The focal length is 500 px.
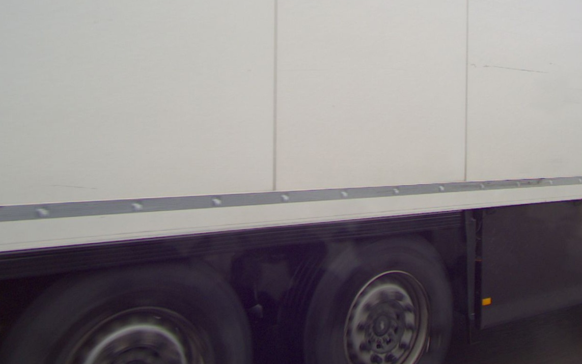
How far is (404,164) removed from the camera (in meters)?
2.65

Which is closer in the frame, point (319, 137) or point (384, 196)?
point (319, 137)

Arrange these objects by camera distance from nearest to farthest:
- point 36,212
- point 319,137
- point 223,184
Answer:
point 36,212
point 223,184
point 319,137

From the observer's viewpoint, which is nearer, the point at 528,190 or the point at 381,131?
the point at 381,131

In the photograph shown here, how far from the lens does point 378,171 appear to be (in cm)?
243

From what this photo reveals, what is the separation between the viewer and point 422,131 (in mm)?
2648

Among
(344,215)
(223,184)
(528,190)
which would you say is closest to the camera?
(223,184)

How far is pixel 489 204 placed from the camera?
9.77 ft

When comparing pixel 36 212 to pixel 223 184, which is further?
pixel 223 184

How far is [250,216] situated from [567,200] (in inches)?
88.4

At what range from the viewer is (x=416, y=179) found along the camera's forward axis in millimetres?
2673

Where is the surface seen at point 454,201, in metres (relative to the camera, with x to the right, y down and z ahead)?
(0.92, 0.10, 2.79)

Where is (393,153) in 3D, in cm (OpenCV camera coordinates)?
(53, -14, 257)

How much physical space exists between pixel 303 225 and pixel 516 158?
62.4 inches

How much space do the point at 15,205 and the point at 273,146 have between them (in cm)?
102

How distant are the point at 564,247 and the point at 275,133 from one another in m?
2.02

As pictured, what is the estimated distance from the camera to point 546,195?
3041 mm

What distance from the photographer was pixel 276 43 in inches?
86.4

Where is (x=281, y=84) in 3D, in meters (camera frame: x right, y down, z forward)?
(-0.04, -0.41, 2.19)

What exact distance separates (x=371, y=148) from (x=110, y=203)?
4.00 feet

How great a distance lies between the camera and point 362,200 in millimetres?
2452

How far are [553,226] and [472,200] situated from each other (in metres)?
0.82

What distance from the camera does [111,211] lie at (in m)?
1.85
